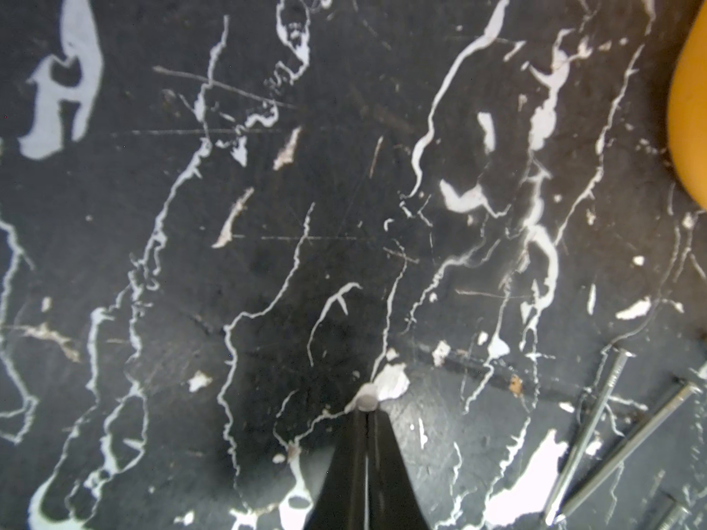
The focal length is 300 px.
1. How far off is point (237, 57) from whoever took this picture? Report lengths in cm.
Close to 7.5 centimetres.
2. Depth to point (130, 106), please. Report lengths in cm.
7.4 centimetres from the camera.
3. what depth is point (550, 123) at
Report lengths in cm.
8.8 centimetres.
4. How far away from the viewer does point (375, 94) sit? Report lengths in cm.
Roughly 8.0 centimetres.
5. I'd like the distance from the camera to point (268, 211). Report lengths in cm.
Its depth is about 8.2 centimetres.
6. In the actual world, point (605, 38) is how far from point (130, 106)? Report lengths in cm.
Just about 13.6 centimetres.
